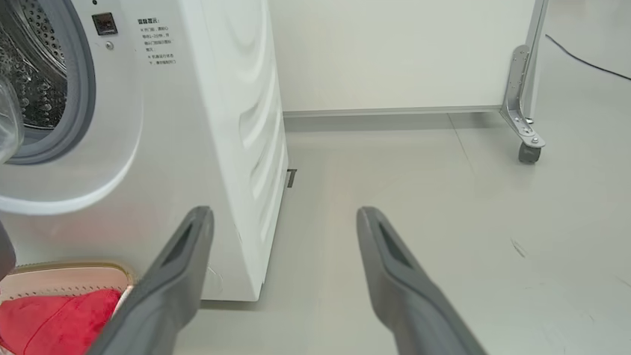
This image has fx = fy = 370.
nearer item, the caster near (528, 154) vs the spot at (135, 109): the spot at (135, 109)
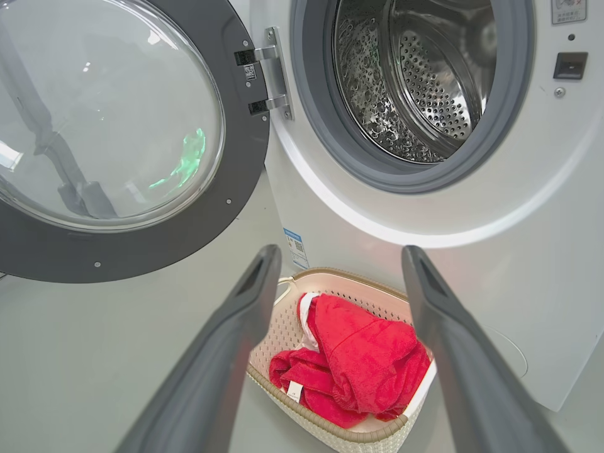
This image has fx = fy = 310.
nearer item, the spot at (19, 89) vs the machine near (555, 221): the machine near (555, 221)
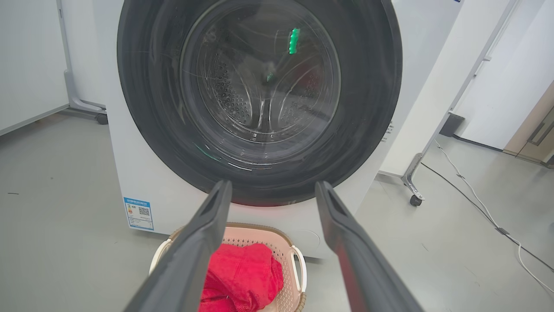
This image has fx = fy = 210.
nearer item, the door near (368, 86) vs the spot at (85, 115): the door near (368, 86)
